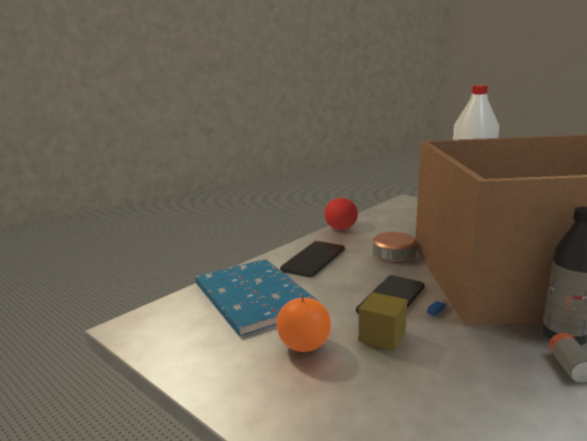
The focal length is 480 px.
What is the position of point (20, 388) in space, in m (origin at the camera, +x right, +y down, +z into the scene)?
(-0.902, 0.554, 1.599)

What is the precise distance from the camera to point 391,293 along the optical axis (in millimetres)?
789

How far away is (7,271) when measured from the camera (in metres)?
2.502

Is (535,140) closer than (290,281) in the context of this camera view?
No

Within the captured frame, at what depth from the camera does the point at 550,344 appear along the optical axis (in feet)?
2.027

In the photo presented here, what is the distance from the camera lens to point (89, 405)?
4.919ft

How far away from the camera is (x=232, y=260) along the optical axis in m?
2.512

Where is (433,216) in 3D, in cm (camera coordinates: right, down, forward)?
(24.8, -0.7, 84.8)

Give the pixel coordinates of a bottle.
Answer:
[575,278]

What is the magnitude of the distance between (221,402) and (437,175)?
1.655ft

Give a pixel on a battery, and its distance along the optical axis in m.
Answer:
[573, 358], 0.572 m

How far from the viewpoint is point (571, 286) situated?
61.9cm

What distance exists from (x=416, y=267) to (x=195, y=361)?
1.479 feet

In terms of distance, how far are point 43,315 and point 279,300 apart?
1664 millimetres

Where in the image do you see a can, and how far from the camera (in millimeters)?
(394,246), 909 millimeters

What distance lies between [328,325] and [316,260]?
0.293m

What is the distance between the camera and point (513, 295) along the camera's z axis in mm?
687

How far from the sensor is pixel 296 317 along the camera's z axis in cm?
63.0

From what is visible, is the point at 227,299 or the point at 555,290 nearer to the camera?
the point at 555,290

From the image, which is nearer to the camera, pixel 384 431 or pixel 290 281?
pixel 384 431
